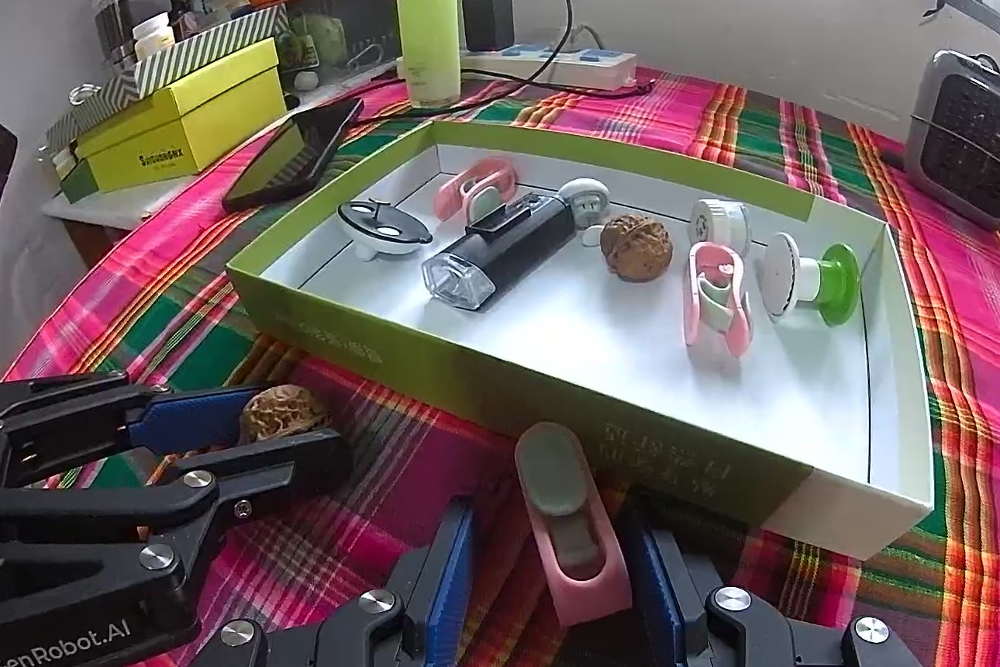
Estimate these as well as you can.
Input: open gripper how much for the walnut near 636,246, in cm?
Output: 2.9
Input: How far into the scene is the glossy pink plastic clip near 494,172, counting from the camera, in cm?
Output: 22.1
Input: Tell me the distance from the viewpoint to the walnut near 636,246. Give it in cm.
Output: 17.2
